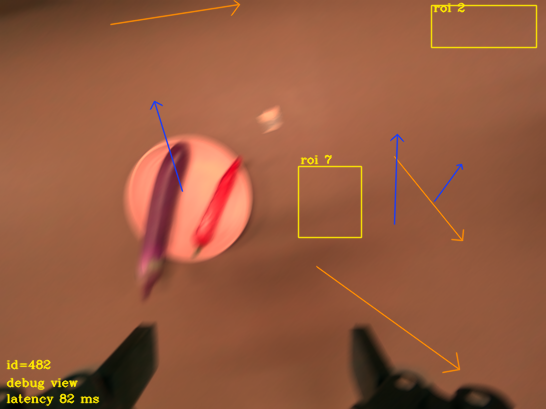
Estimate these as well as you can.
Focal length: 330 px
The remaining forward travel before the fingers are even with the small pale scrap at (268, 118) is 15.0 inches.
